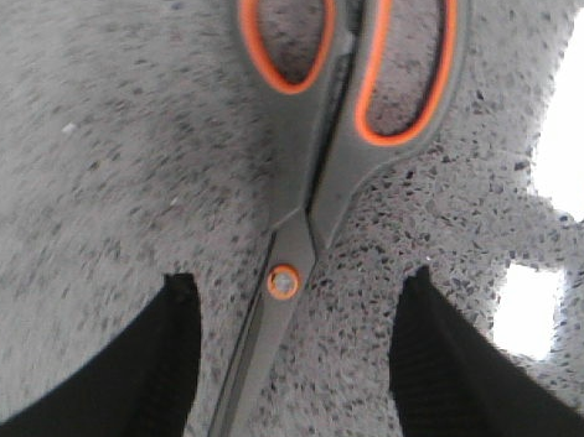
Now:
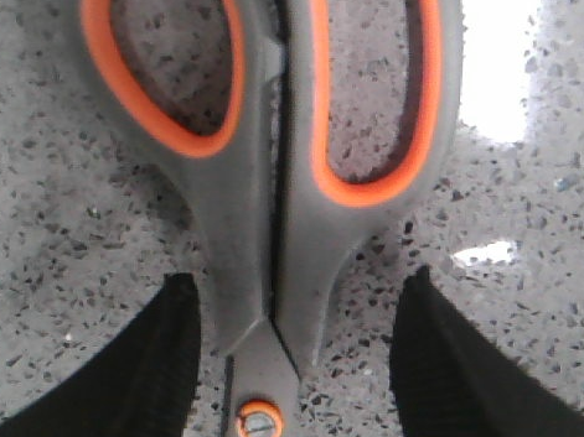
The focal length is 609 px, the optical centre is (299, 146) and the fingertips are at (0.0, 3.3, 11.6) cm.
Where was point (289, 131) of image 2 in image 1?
[346, 91]
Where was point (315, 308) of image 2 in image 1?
[336, 207]
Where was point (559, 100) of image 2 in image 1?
[525, 109]
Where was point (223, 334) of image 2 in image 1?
[272, 216]
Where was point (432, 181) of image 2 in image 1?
[427, 139]
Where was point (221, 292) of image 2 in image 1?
[278, 186]
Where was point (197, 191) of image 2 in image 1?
[280, 116]
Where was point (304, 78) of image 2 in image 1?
[363, 58]
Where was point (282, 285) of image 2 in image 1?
[318, 189]
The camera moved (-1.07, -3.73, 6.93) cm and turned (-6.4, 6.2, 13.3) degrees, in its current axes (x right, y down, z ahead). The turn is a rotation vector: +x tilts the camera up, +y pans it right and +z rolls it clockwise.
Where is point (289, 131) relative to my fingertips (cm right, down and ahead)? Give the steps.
In image 1: (346, 91)
Lens distortion: small
Without the rotation = (346, 91) rotated by (6.4, -6.2, -13.3) degrees = (259, 20)
Shift in y = 20 − 131 = -111 px
Pixels from centre = 20 − 146 = -126 px
Depth = (focal length × move down − pixels from centre × move ahead) / shift = (609 × (-3.73) − (-126) × 6.93) / (-111) = (-2271.57 − (-873.18)) / (-111) = -1398.39 / (-111) = 12.6 cm
Right of the camera = (x − centre x) × depth / focal length = (289 − 299) × 12.6 / 609 = -0.2 cm
Down from the camera = (y − centre y) × depth / focal length = (131 − 146) × 12.6 / 609 = -0.3 cm
Offset = (right, down, depth) − fingertips = (-0.2, -0.3, 12.6) − (0.0, 3.3, 11.6) = (-0.2, -3.6, 1.0) cm
Between the fingers? no
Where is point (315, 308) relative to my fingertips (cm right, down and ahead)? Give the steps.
In image 1: (336, 207)
Lens distortion: small
Without the rotation = (336, 207) rotated by (6.4, -6.2, -13.3) degrees = (276, 137)
Shift in y = 137 − 308 = -171 px
Pixels from centre = 137 − 146 = -9 px
Depth = (focal length × move down − pixels from centre × move ahead) / shift = (609 × (-3.73) − (-9) × 6.93) / (-171) = (-2271.57 − (-62.37)) / (-171) = -2209.2 / (-171) = 12.9 cm
Right of the camera = (x − centre x) × depth / focal length = (315 − 299) × 12.9 / 609 = 0.3 cm
Down from the camera = (y − centre y) × depth / focal length = (308 − 146) × 12.9 / 609 = 3.4 cm
Offset = (right, down, depth) − fingertips = (0.3, 3.4, 12.9) − (0.0, 3.3, 11.6) = (0.3, 0.1, 1.3) cm
Between the fingers? maybe
